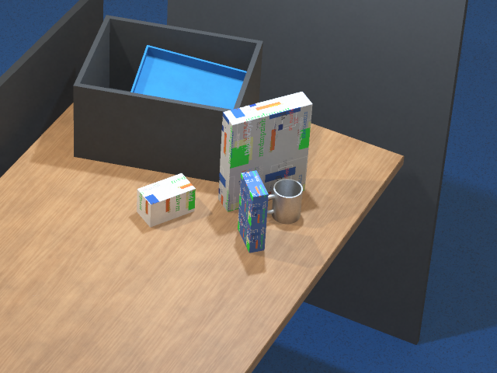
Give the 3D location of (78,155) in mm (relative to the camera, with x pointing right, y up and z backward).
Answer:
(-417, 77, -5030)

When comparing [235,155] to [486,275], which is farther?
[486,275]

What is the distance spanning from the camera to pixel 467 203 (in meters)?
6.365

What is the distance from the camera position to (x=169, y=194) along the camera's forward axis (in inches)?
190.38

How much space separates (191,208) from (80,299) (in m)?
0.398

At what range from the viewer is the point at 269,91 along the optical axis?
558.3 cm

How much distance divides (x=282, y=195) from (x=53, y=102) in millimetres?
696

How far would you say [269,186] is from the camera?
4918 mm

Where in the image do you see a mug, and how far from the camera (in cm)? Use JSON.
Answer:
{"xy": [286, 201], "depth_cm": 484.0}

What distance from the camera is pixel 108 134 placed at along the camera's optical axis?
4.968 m

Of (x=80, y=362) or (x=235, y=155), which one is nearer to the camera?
(x=80, y=362)

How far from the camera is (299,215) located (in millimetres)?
4894

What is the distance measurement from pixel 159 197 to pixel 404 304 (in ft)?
3.989

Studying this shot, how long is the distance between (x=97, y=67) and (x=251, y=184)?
589mm

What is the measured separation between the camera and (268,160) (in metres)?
4.861

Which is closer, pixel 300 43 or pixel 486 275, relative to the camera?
pixel 300 43

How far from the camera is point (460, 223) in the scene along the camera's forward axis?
6294 millimetres

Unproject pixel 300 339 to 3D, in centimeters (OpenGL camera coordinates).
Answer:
(14.8, -43.8, -587.1)
